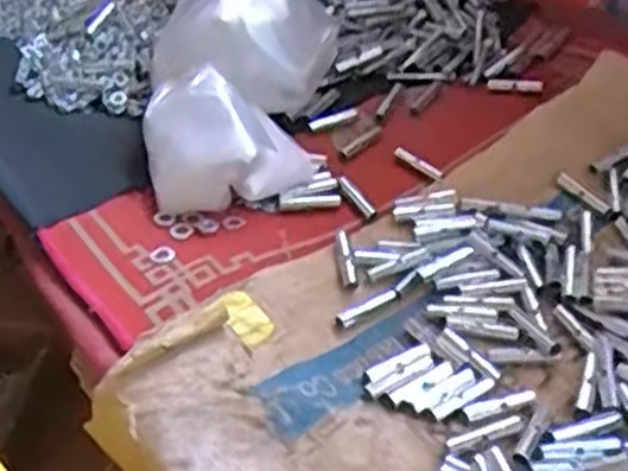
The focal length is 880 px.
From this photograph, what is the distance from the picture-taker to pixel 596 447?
0.470 m

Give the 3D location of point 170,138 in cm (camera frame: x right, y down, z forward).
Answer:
(-9.9, -6.7, 60.1)

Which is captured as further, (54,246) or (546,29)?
(546,29)

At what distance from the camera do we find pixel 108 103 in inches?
27.15

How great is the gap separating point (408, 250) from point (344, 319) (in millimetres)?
70

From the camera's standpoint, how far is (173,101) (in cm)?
62.1

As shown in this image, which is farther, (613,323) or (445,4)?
(445,4)

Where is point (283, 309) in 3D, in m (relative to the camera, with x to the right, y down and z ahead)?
(-0.019, 0.045, 0.534)

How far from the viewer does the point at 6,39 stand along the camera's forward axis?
77.3 cm

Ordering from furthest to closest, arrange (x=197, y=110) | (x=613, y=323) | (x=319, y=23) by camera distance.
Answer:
(x=319, y=23) → (x=197, y=110) → (x=613, y=323)

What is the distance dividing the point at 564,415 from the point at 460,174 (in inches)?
8.06

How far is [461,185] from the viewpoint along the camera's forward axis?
0.629 metres

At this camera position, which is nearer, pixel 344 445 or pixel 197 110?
pixel 344 445

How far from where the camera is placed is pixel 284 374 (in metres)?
0.498

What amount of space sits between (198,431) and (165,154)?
8.14 inches

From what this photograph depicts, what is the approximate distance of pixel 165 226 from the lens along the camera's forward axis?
22.91 inches

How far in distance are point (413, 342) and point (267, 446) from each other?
11.3 cm

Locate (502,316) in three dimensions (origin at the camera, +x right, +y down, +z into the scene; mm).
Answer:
(115, 49, 541)

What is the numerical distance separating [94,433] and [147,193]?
17.2cm

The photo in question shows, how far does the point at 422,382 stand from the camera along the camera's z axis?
504 millimetres

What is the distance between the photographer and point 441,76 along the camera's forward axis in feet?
2.385

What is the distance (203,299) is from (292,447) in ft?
0.373

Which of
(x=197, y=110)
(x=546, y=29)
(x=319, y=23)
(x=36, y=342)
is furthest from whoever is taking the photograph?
(x=36, y=342)
